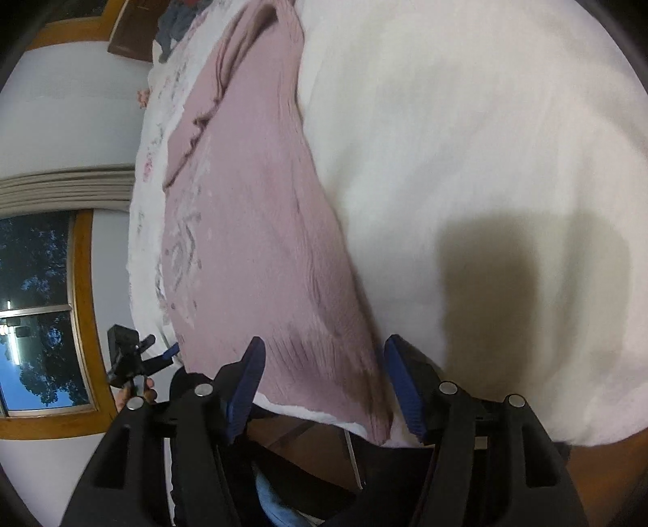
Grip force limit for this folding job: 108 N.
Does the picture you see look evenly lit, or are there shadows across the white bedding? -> There are shadows across the white bedding.
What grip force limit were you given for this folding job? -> 108 N
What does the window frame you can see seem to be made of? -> It seems to be made of wood.
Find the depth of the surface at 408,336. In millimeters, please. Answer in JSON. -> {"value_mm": 110}
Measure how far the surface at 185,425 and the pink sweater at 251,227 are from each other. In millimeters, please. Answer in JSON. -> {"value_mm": 151}
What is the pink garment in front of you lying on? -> It is lying on the white bedding.
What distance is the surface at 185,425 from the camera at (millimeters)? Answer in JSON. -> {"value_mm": 55}
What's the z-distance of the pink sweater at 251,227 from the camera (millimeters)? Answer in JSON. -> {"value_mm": 181}
